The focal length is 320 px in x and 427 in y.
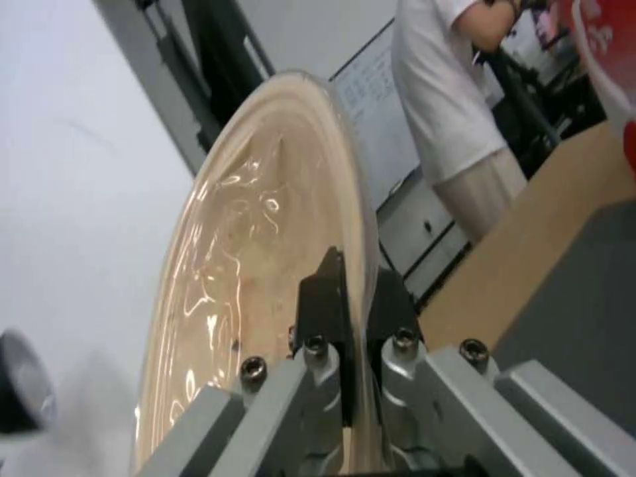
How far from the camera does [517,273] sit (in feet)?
1.871

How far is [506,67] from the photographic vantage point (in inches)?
45.69

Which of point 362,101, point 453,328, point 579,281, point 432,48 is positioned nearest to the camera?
point 579,281

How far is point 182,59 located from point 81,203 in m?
0.358

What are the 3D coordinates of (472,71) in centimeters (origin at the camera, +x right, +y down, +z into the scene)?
(56.6, -46.4, 117.2)

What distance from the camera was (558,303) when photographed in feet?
1.446

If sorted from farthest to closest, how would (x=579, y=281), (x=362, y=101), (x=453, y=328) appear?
(x=362, y=101) > (x=453, y=328) > (x=579, y=281)

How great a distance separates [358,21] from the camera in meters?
2.953

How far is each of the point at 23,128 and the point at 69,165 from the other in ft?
0.321

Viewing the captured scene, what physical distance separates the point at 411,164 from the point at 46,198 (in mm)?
2518

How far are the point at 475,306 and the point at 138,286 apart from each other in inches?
25.81

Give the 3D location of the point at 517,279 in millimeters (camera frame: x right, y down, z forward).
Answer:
(346, 49, 556)

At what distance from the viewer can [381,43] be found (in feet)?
9.001

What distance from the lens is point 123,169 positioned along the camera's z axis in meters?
0.660

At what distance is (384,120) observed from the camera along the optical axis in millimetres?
2701

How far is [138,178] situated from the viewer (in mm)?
665

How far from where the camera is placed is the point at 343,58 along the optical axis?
2913mm

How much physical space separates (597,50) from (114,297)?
847mm

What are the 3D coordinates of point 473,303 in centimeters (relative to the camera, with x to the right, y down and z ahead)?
(29.0, 8.6, 60.0)

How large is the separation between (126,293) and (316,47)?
2.659m

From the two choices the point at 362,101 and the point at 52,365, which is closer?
the point at 52,365

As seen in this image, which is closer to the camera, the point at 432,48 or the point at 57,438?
the point at 57,438

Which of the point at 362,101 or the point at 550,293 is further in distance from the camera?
the point at 362,101
